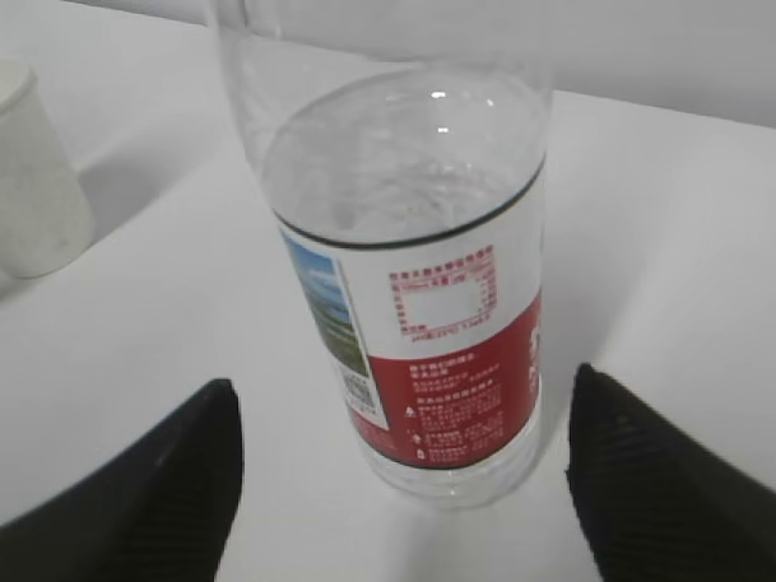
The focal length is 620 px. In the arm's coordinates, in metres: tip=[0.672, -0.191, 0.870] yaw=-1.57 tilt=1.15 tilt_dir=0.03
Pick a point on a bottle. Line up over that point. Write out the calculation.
Bottle: pixel (408, 282)
Where the gripper would land: (425, 576)
Offset right in the picture: about 0.002 m
Offset up in the picture: about 0.024 m
Picture right, in the arm's axes = (cos(yaw), sin(yaw)) = (cos(-1.57), sin(-1.57)) = (0.001, -1.000)
Picture up, in the arm's axes = (-sin(yaw), cos(yaw)) = (1.000, 0.001)
Move = offset right * picture right + offset up * picture up = 0.002 * (0.001, -1.000) + 0.024 * (1.000, 0.001) = (0.024, -0.002) m
Target = tip + move = (0.672, -0.191) + (0.024, -0.002) = (0.696, -0.193) m
Distance to move = sqrt(0.024^2 + (-0.002)^2) = 0.024 m
Lined up before the move (within 0.02 m)? 0.024 >= 0.02, so no
